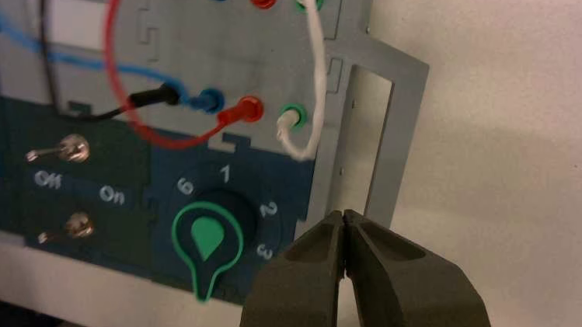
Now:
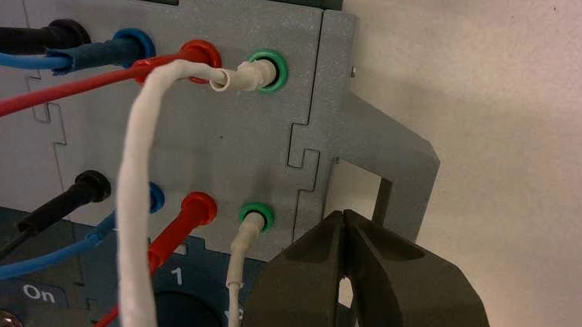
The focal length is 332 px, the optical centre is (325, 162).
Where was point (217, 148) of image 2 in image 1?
[267, 59]
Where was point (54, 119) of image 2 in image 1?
[151, 39]
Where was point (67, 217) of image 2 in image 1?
[147, 123]
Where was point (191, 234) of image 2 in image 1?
[240, 134]
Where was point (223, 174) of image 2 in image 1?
[270, 80]
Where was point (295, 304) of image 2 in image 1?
on the gripper
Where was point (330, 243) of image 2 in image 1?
on the gripper
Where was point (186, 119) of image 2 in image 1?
[248, 36]
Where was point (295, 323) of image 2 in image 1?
on the gripper
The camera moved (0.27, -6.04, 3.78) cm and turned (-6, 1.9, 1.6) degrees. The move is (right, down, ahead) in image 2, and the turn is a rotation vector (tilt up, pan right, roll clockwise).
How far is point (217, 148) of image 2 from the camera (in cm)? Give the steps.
In image 1: (267, 59)
Lens distortion: small
Without the rotation = (267, 59) rotated by (6, -1.9, -1.6) degrees = (250, 21)
Parallax in y = 21 - 148 = -127 px
Pixels from centre = 21 - 162 = -141 px
Depth = (focal length * move down - pixels from centre * move ahead) / parallax = (332 * (-6.04) - (-141) * 3.78) / (-127) = (-2005.28 - (-532.98)) / (-127) = -1472.3 / (-127) = 11.6 cm
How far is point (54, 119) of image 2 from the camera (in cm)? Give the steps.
In image 1: (151, 39)
Lens distortion: small
Without the rotation = (151, 39) rotated by (6, -1.9, -1.6) degrees = (124, 0)
Parallax in y = 0 - 119 = -119 px
Pixels from centre = 0 - 162 = -162 px
Depth = (focal length * move down - pixels from centre * move ahead) / parallax = (332 * (-6.04) - (-162) * 3.78) / (-119) = (-2005.28 - (-612.36)) / (-119) = -1392.92 / (-119) = 11.7 cm
